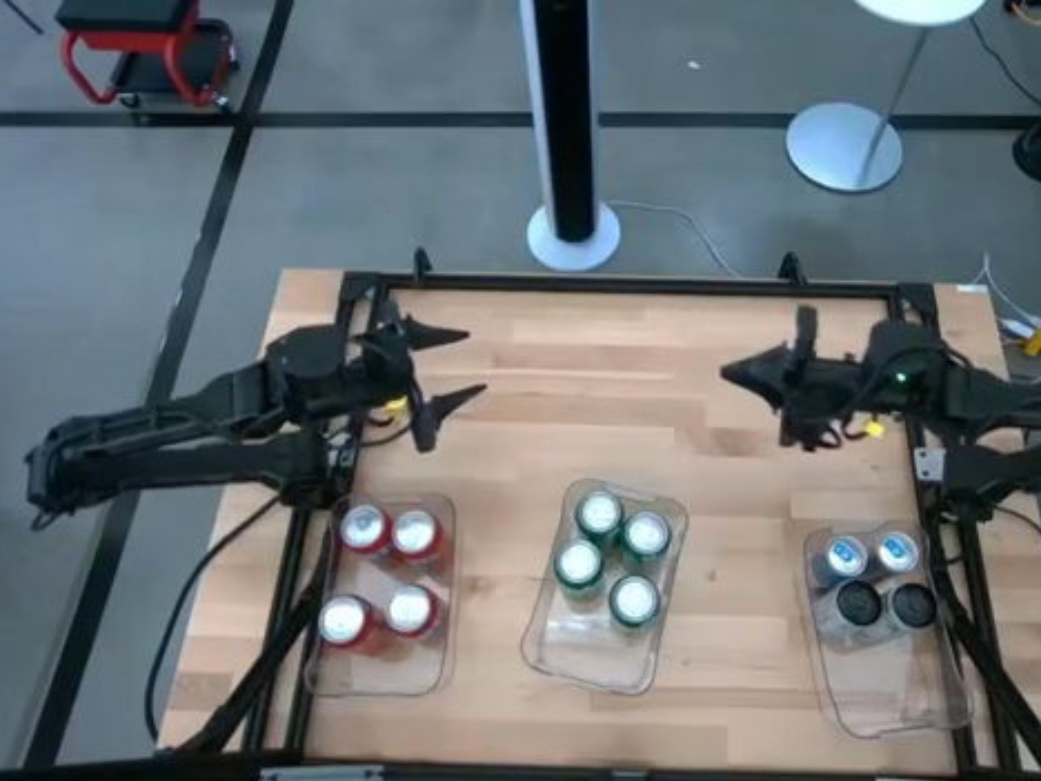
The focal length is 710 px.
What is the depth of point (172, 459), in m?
0.855
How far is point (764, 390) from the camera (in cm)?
81.3
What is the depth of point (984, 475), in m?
0.893
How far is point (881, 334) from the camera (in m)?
0.709
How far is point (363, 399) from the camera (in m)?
0.796
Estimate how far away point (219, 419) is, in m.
0.749
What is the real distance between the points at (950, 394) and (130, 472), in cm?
93.2
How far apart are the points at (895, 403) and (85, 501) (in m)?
0.922
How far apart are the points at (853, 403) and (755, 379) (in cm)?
11.0
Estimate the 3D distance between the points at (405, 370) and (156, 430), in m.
0.268
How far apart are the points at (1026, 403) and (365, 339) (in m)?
0.699
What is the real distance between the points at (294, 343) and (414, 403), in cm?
15.4
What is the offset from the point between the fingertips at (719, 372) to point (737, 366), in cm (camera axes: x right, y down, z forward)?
1.9, -0.7, -1.1
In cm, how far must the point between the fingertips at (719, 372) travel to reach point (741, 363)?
2.8
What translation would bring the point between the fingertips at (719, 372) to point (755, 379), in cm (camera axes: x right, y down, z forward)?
3.8, 0.8, -2.1
